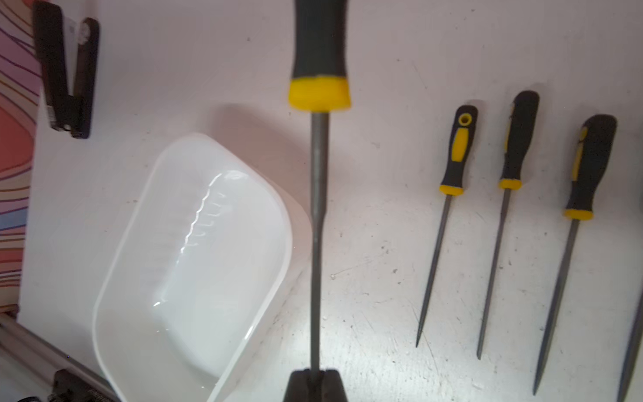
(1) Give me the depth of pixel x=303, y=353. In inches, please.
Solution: 10.5 in
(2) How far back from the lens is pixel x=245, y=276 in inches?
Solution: 11.8 in
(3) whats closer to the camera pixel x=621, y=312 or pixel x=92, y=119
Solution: pixel x=621, y=312
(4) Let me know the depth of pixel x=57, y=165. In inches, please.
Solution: 18.2 in
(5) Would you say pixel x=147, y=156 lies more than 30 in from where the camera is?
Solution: nope
